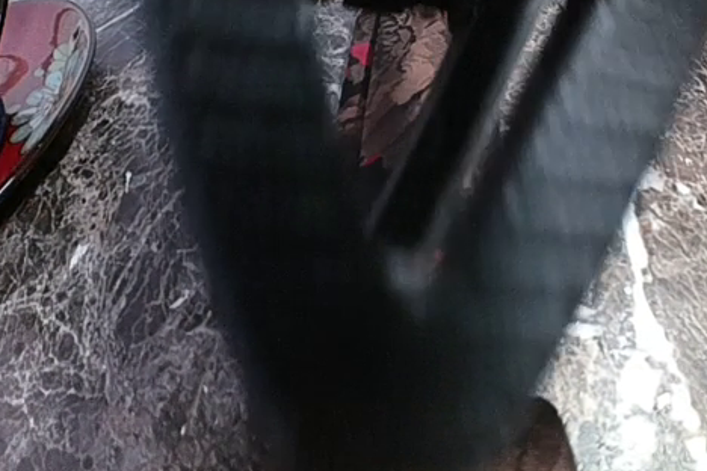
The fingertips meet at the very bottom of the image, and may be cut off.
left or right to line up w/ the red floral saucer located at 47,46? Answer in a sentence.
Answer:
The side of the gripper that the red floral saucer located at 47,46 is on is the left.
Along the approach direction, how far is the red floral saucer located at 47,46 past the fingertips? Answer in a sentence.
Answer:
The red floral saucer located at 47,46 lies ahead of the gripper tips, along the gripper axis, by 12.5 cm.
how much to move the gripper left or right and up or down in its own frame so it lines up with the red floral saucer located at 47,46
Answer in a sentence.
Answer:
Move the gripper 16.6 cm to the left and 7.1 cm up.
